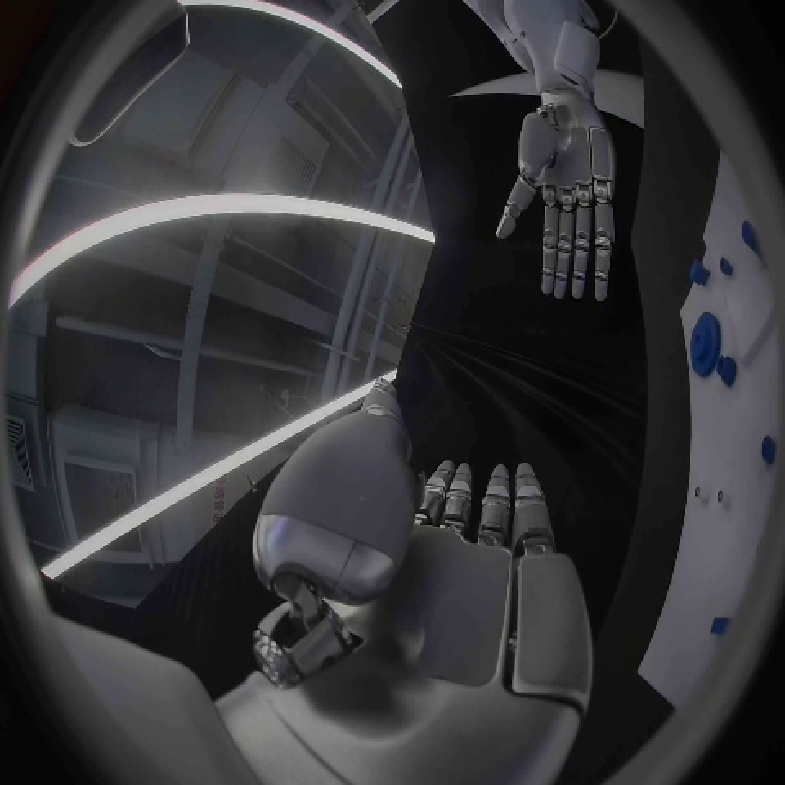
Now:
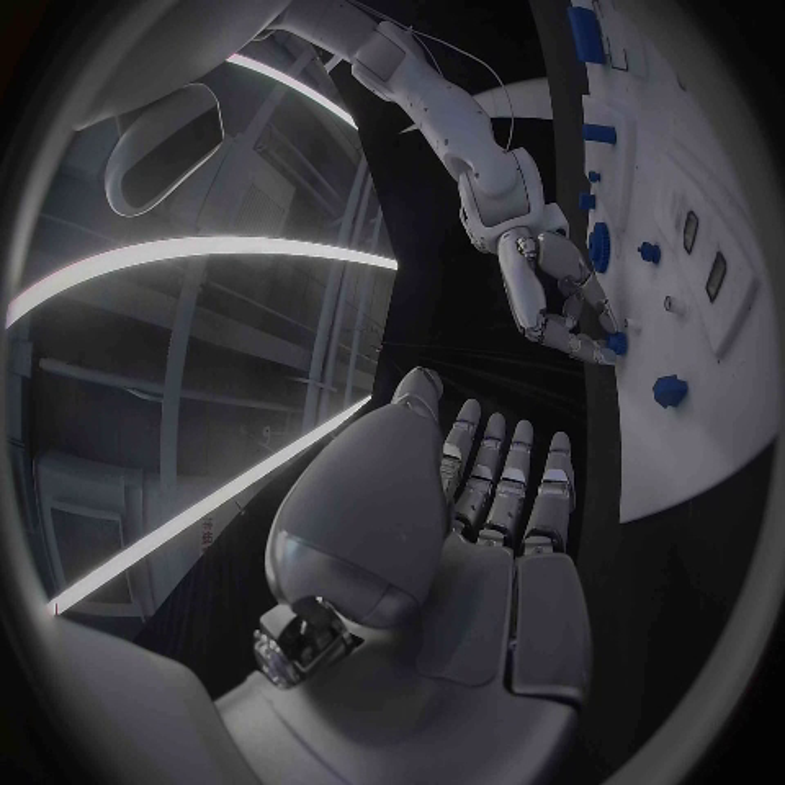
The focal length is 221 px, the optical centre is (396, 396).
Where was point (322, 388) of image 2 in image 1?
[345, 356]
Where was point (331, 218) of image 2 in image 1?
[365, 178]
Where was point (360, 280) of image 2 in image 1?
[392, 248]
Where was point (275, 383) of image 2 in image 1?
[297, 346]
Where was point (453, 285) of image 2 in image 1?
[494, 274]
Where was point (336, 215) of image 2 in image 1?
[371, 175]
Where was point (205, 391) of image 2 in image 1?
[224, 349]
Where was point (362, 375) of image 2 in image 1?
[387, 346]
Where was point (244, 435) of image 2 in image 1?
[262, 395]
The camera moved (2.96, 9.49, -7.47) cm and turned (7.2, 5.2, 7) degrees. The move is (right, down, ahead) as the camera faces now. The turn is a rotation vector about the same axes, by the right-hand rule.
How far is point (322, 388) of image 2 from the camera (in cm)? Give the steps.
Same point in image 1: (345, 356)
Lens distortion: small
Without the rotation = (345, 356) rotated by (-7.2, -5.2, -7) degrees = (321, 391)
Disparity in y = 391 - 388 = 3 px, too small to triangulate
Depth: about 231.9 cm
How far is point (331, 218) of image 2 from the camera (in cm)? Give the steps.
Same point in image 1: (365, 178)
Lens distortion: too large to triangulate
Depth: about 230.3 cm
